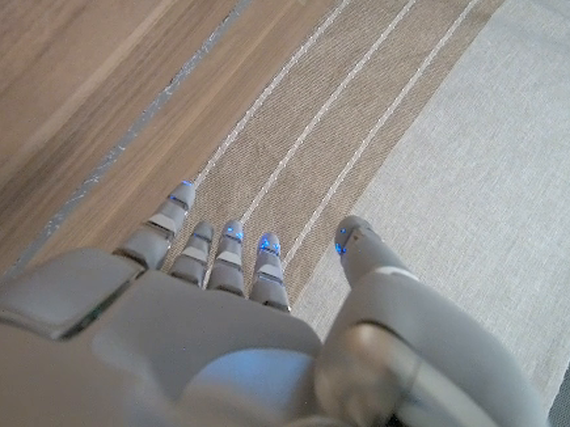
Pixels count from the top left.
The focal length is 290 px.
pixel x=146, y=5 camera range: 6 inches
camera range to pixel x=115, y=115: 7 inches
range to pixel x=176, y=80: 9 inches
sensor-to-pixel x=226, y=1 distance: 8 inches
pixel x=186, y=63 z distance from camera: 9 inches
